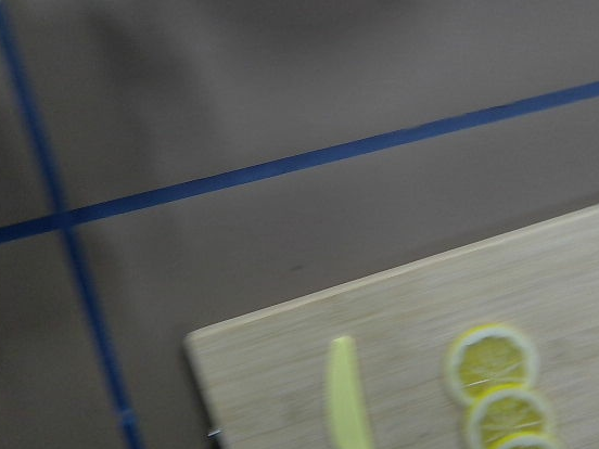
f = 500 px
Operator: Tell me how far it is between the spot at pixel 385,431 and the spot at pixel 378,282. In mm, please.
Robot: 94 millimetres
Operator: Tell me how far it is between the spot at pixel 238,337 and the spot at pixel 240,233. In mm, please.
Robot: 65 millimetres
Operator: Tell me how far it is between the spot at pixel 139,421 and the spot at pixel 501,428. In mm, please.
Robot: 232 millimetres
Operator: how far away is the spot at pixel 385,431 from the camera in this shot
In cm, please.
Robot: 32.0 centimetres
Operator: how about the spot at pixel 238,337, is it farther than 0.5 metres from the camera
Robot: No
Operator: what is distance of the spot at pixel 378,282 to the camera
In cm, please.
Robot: 32.0 centimetres
